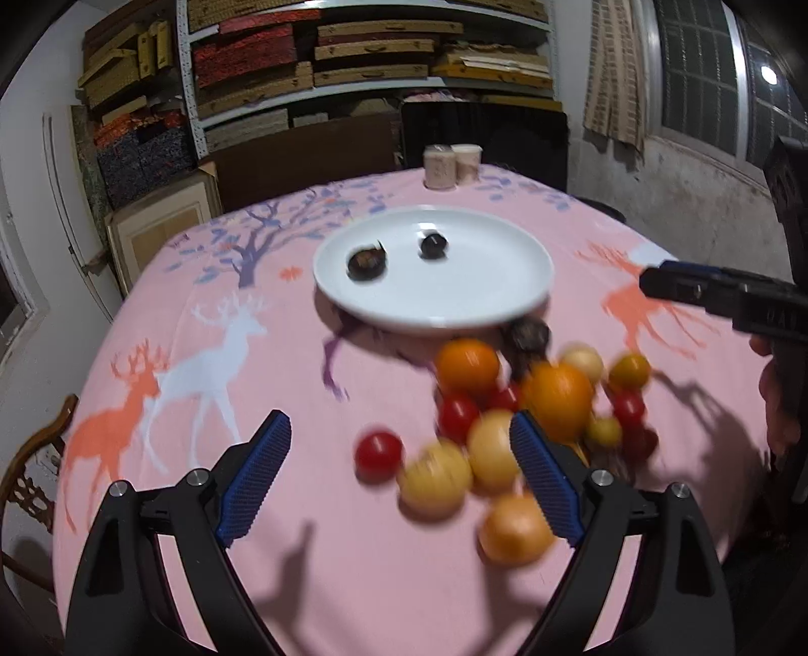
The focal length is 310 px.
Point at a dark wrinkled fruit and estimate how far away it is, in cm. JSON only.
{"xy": [368, 263], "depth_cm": 32.2}
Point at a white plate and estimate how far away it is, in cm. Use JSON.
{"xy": [495, 272], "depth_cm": 33.6}
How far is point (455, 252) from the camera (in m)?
0.372
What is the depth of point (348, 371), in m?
0.250
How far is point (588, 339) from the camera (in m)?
0.254
